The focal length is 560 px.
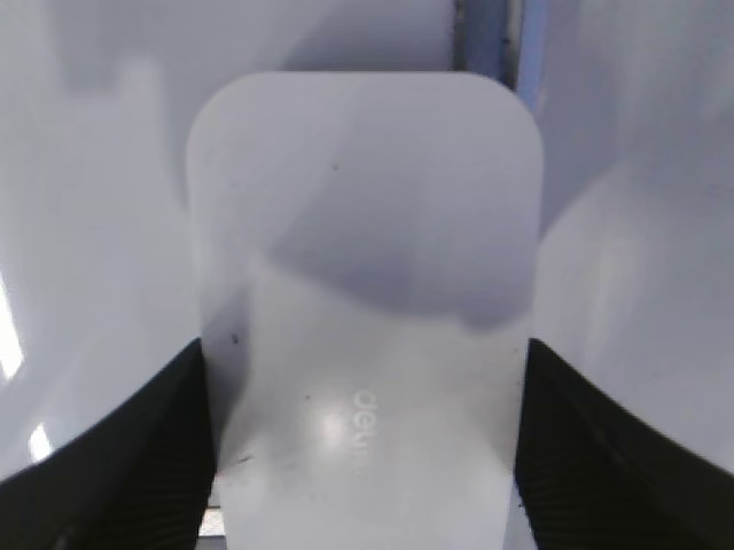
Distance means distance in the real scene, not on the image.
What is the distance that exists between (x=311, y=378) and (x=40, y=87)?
0.087 m

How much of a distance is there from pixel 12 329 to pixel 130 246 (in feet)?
0.133

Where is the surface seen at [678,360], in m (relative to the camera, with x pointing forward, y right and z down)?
(0.162, 0.088, 0.030)

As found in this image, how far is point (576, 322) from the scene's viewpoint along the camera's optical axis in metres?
0.155

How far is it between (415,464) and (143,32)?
0.348ft

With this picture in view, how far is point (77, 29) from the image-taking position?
0.392ft

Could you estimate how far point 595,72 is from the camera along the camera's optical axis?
12.9cm

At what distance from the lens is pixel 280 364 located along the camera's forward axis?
10.5 cm

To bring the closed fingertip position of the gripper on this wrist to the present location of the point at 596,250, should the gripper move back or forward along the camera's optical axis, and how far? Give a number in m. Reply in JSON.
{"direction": "forward", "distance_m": 0.026}

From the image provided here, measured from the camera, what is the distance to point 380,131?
9.4 centimetres

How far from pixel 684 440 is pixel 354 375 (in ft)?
0.412

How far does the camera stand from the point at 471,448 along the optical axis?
11.1cm

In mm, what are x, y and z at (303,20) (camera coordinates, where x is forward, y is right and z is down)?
(120, -14, -50)

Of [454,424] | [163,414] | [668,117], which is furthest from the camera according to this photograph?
[668,117]

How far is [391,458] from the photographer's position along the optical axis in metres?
0.112

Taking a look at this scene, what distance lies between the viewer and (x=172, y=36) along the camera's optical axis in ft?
0.396

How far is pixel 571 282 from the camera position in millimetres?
150

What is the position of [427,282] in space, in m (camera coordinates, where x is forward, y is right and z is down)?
(0.100, 0.010, 0.005)

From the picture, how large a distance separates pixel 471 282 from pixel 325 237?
0.090 feet

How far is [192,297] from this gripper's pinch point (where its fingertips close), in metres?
0.053

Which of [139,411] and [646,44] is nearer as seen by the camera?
[139,411]

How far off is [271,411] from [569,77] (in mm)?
98

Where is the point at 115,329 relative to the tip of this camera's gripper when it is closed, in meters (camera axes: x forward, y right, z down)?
(0.027, -0.066, -0.006)

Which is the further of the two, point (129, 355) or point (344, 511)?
point (129, 355)

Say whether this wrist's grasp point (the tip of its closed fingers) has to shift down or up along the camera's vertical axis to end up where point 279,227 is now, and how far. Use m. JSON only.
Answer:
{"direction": "up", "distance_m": 0.030}

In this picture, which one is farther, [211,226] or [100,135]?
[100,135]

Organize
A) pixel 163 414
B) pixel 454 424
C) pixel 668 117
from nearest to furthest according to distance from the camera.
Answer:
pixel 163 414 → pixel 454 424 → pixel 668 117
